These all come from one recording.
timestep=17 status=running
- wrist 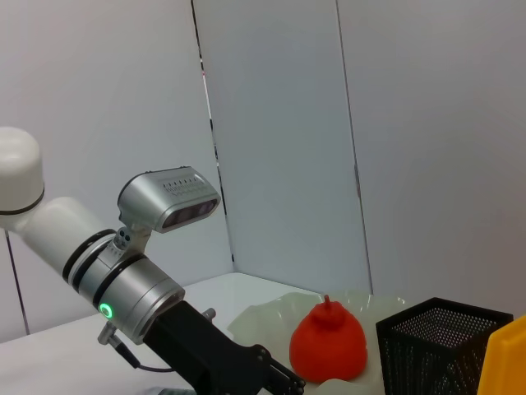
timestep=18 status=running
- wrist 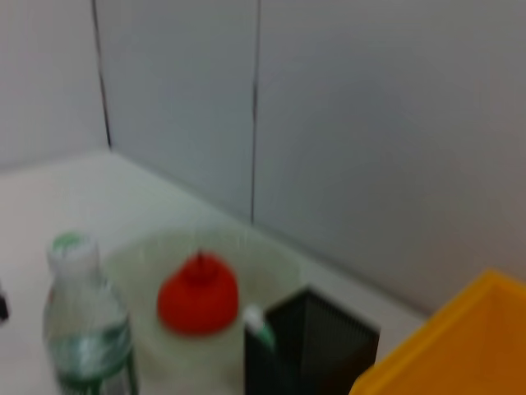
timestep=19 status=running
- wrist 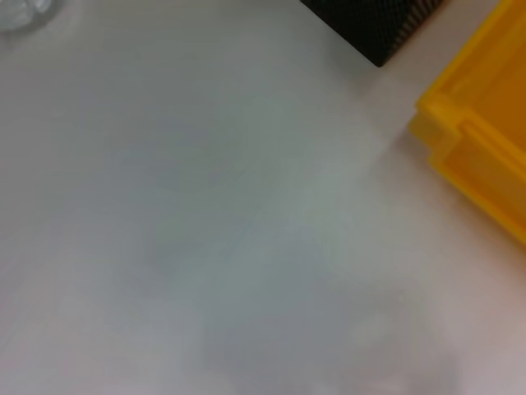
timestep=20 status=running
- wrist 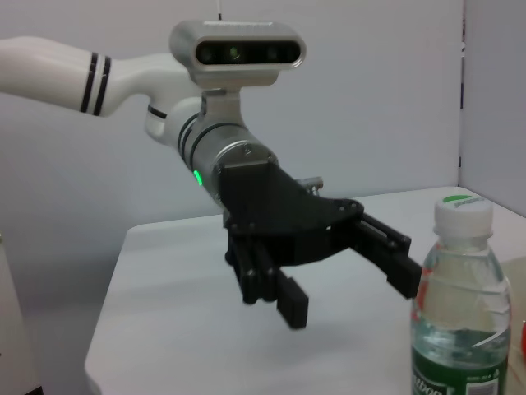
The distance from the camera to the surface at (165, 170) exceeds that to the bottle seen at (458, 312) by 512 millimeters.
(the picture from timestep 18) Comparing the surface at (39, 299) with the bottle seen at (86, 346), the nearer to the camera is the bottle seen at (86, 346).
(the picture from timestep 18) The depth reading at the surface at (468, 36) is 418 millimeters.
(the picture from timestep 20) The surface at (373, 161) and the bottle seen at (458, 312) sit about 601 millimeters from each other.
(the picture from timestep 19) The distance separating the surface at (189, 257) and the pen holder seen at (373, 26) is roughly 118 millimeters.
